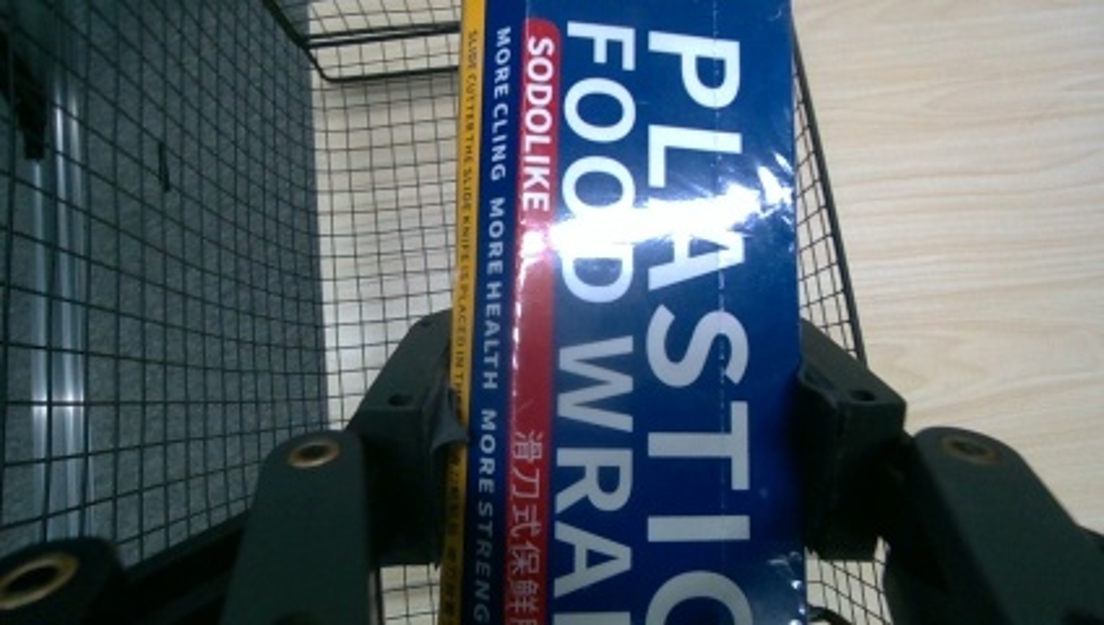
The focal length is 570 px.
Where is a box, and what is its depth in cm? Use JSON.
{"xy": [623, 493], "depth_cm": 7.7}
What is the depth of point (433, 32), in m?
0.354
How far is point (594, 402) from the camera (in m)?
0.078
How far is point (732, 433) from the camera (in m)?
0.080
